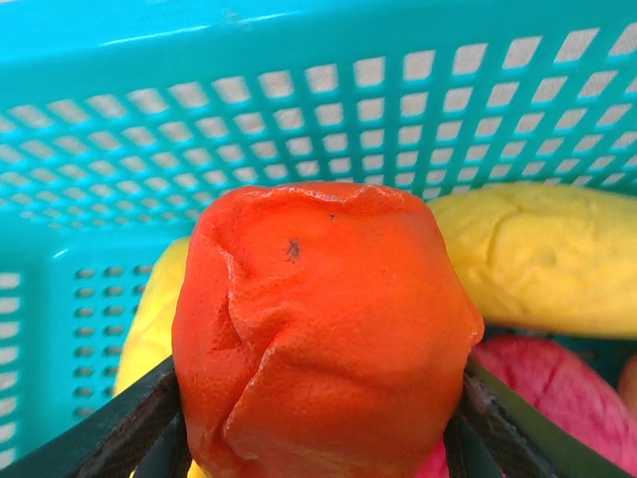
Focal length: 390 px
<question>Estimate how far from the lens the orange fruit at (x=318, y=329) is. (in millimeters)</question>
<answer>68 millimeters from the camera.</answer>
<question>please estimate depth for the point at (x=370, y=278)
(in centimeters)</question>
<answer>Somewhere near 7.2 centimeters.</answer>
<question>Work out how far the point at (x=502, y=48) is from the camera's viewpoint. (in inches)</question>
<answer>Close to 3.2 inches.</answer>
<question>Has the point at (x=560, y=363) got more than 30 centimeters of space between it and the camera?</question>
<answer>no</answer>
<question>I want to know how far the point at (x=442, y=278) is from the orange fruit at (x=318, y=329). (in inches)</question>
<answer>Just about 1.1 inches.</answer>
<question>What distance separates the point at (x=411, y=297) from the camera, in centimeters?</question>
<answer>Somewhere near 7.3 centimeters.</answer>
